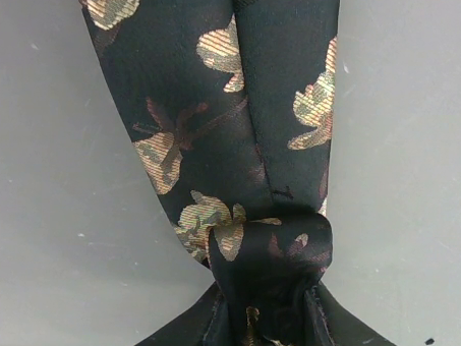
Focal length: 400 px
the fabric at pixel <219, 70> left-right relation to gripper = left
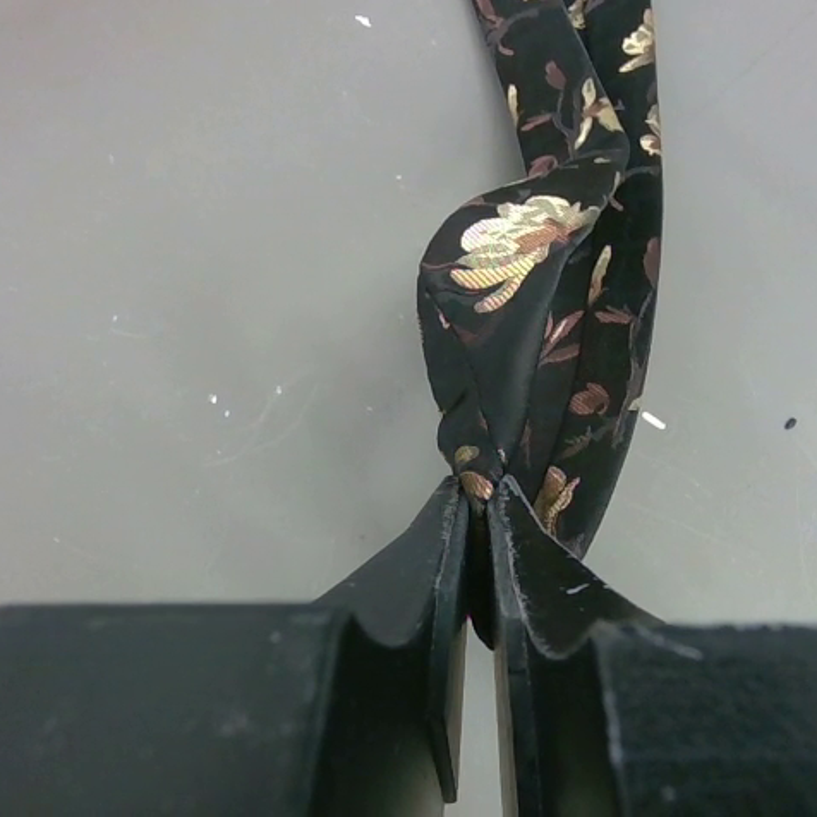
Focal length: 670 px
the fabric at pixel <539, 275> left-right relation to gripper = right
